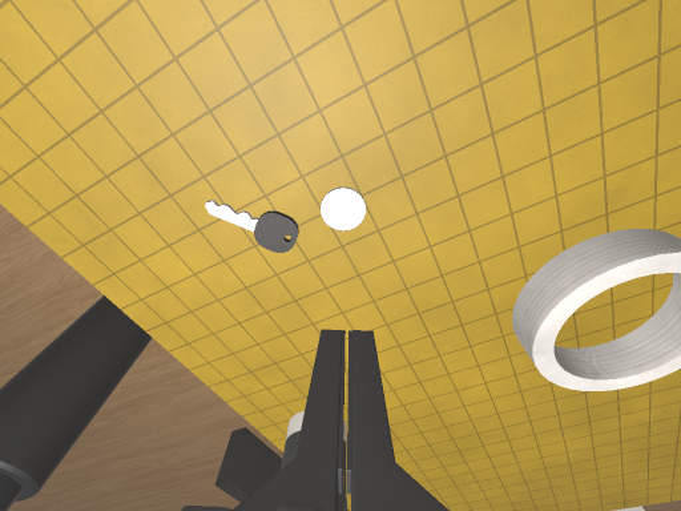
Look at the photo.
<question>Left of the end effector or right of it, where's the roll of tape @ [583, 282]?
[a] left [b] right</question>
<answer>b</answer>
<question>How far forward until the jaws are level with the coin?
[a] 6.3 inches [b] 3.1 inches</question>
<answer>b</answer>
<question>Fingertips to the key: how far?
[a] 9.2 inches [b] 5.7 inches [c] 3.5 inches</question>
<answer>c</answer>
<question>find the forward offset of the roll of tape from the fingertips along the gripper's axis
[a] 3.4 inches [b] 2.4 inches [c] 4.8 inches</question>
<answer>b</answer>
